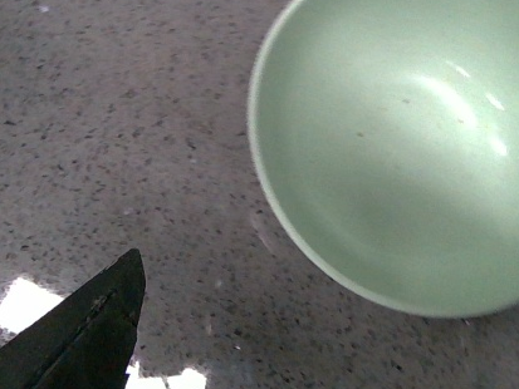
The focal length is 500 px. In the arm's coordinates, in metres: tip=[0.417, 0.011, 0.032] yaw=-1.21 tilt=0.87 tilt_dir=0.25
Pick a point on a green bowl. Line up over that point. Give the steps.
Green bowl: at (430, 131)
Where the gripper would land: (282, 294)
Offset right in the image ~ 0.063 m
Offset up in the image ~ 0.070 m
Image right, in the arm's axes = (cos(yaw), sin(yaw)) = (cos(-1.21), sin(-1.21)) = (0.353, -0.936)
Image up, in the arm's axes = (-sin(yaw), cos(yaw)) = (0.936, 0.353)
Move = offset right * image right + offset up * image up = 0.063 * (0.353, -0.936) + 0.070 * (0.936, 0.353) = (0.088, -0.034) m
Target = tip + move = (0.417, 0.011) + (0.088, -0.034) = (0.505, -0.023) m
Distance to move = sqrt(0.088**2 + (-0.034)**2) = 0.094 m
Lined up before moving (within 0.02 m)? 0.094 >= 0.02, so no
